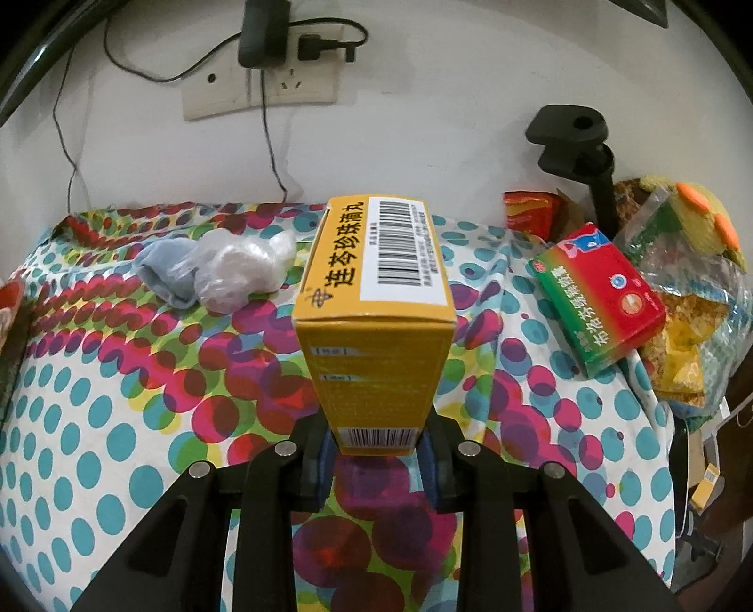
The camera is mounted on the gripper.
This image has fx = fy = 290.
<question>How wide is the yellow medicine box at (377, 306), for grasping purposes? In mm, please.</question>
<answer>29</answer>
<question>Who's farther from the camera here, the red-green box at (598, 306) or the yellow medicine box at (377, 306)?</question>
<answer>red-green box</answer>
